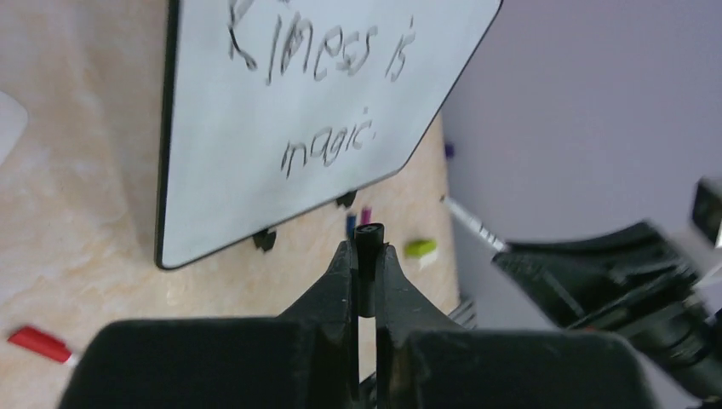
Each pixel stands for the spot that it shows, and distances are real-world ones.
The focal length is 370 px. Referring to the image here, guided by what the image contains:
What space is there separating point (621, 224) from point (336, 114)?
616 millimetres

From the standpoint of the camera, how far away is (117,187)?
0.332m

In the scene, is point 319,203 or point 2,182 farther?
point 319,203

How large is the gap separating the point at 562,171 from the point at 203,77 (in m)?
0.711

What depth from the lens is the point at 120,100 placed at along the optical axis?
1.103 ft

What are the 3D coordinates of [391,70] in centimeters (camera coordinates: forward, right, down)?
(38.0, 2.5, -13.9)

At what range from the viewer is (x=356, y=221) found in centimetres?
58.2

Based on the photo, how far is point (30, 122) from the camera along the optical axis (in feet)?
0.944

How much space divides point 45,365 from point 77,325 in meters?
0.034

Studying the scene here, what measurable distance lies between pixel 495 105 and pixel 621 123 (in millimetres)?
241

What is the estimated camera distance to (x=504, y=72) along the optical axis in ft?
2.547

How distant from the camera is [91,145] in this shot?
12.52 inches

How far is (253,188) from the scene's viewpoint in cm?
35.1

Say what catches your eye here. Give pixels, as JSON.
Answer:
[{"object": "small black marker cap", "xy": [367, 273]}]

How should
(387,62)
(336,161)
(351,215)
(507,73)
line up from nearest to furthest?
(387,62), (336,161), (351,215), (507,73)

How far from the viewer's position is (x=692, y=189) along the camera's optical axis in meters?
0.616

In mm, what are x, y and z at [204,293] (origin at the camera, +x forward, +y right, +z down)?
(391, -174, 95)

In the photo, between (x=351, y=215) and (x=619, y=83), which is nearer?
(x=351, y=215)
